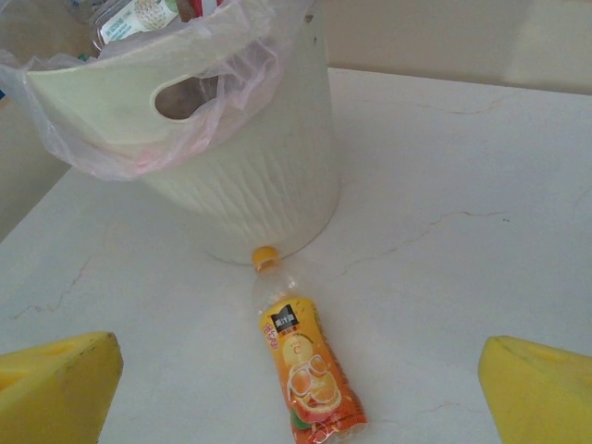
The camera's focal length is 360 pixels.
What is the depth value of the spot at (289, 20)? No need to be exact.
~23 cm.
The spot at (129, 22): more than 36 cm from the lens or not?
Nope.
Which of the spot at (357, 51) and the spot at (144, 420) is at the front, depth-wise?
The spot at (144, 420).
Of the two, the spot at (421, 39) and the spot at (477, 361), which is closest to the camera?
The spot at (477, 361).
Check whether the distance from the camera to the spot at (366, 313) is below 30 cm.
Nope.
